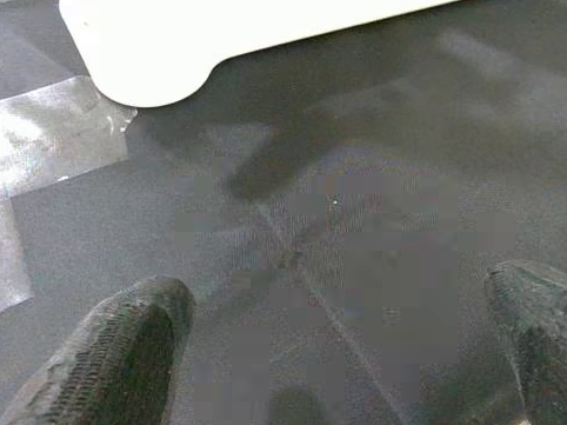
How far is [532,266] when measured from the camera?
0.289ft

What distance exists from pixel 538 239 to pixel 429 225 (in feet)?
0.154

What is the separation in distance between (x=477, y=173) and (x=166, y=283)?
6.61 inches

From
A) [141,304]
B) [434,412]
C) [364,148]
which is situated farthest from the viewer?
[364,148]

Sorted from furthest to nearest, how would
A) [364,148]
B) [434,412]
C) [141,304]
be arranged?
1. [364,148]
2. [434,412]
3. [141,304]

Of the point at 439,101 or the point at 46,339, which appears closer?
the point at 46,339

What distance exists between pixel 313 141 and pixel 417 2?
0.356 feet

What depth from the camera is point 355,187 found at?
208mm

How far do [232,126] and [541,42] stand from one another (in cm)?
18.5

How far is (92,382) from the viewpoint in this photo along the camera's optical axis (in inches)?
2.56

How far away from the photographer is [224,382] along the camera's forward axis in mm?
163

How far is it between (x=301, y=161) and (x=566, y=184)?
12.2 centimetres

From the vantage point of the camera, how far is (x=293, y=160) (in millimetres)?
215

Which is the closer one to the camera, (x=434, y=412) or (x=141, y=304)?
(x=141, y=304)

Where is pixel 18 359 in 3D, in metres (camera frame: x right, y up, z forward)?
(-0.090, -0.050, 0.165)

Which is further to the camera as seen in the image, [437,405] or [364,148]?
[364,148]

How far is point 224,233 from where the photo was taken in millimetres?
194

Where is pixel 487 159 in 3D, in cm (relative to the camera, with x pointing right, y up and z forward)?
(9.5, 2.5, 21.9)

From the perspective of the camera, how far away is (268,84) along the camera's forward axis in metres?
0.239

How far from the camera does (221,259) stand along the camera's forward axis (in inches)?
7.38

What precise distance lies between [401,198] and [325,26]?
10.2cm

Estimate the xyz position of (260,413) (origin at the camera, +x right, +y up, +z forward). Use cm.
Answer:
(-0.8, -6.8, 15.8)

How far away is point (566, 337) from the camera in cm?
7.0
